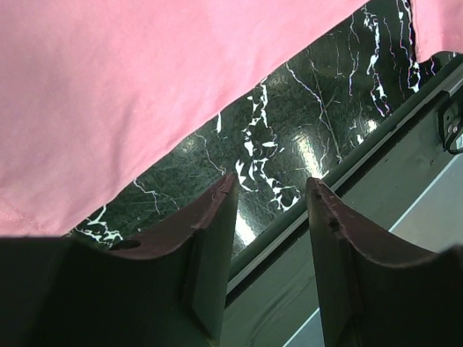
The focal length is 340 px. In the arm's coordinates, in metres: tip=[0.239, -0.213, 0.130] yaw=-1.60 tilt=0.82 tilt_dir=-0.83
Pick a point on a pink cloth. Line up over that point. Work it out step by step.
Pink cloth: pixel (135, 29)
Where the gripper would land: (170, 122)
Gap right in the image ≈ -0.018 m
Gap up in the image ≈ 0.062 m
Image right, in the arm's axes = (cos(yaw), sin(yaw)) = (cos(-1.60), sin(-1.60)) = (-0.029, -1.000)
Image up, in the arm's axes = (-sin(yaw), cos(yaw)) = (1.000, -0.029)
Move = gap right × image right + gap up × image up = -0.018 × (-0.029, -1.000) + 0.062 × (1.000, -0.029) = (0.063, 0.016) m
Target = tip + move = (0.239, -0.213) + (0.063, 0.016) = (0.302, -0.197) m
Distance to move = √(0.063² + 0.016²) = 0.065 m
Lined up already (within 0.02 m)? 0.065 ≥ 0.02, so no
